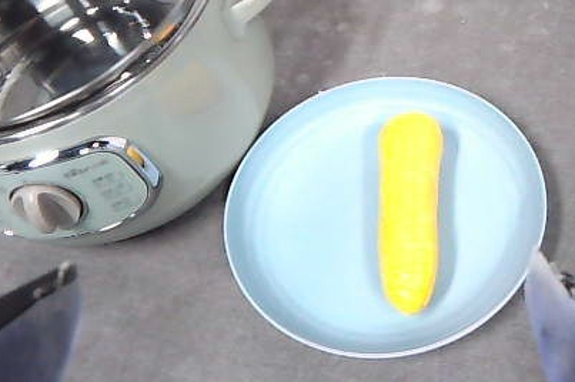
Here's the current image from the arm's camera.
Operator: Which side of the frame, left or right, would you cut away to lose the corn near (x=410, y=141) while keeping the lid near (x=72, y=17)?
A. left B. right
Robot: B
Operator: Trimming the image from the top edge downward, which of the corn near (x=410, y=141) or the lid near (x=72, y=17) stays visible longer?
A. the lid B. the corn
Robot: B
Operator: Suppose the image is cut down the middle and the two halves trade places. Would the lid near (x=72, y=17) then sit in the left-hand half?
A. no B. yes
Robot: A
Operator: Rotating the picture 90 degrees counterclockwise, which would sit farther left, the lid near (x=72, y=17) or the corn near (x=410, y=141)?
A. the lid B. the corn
Robot: A
Operator: When listing objects in order starting from the image's right edge, does the corn near (x=410, y=141) come after or before the gripper?
A. before B. after
Robot: A
